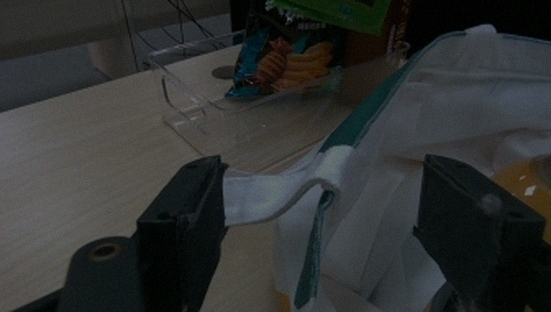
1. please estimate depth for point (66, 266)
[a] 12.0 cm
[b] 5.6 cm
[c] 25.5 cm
[c] 25.5 cm
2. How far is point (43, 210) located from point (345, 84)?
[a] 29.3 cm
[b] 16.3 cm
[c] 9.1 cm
[a] 29.3 cm
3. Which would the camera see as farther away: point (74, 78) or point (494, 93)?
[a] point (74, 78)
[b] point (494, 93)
[a] point (74, 78)
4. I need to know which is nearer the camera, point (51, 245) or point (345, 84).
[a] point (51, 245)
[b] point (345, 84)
[a] point (51, 245)
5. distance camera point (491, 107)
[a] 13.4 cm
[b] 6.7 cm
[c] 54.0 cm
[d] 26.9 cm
[d] 26.9 cm
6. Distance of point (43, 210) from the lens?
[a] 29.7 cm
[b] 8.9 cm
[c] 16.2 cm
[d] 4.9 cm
[a] 29.7 cm
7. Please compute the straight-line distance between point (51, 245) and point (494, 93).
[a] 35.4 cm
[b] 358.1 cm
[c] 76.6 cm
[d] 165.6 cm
[a] 35.4 cm
